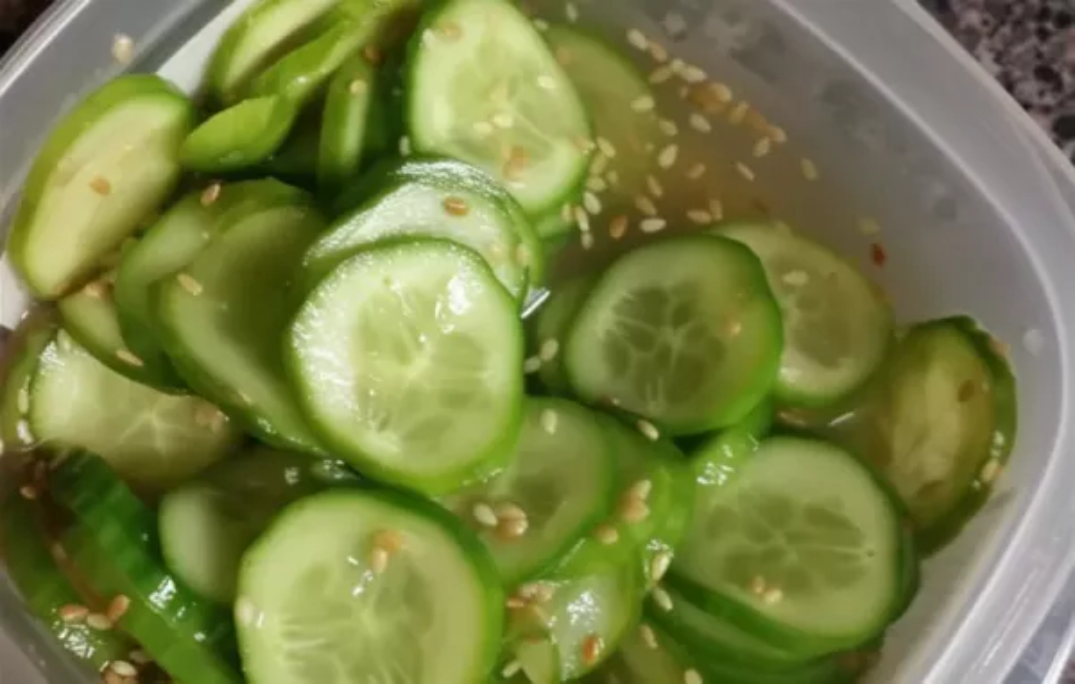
What is the distance between the camera and the point at (60, 360) in centimetres? 27.7 centimetres or so.
Tell me how far into the scene the cucumber slice @ (240, 319) sits, measured from the camera. Give it in centimetres. About 26.3 centimetres.
The cucumber slice @ (240, 319) is how far from the thin cucumber slice @ (411, 364) in centimetres? Close to 2.7 centimetres.
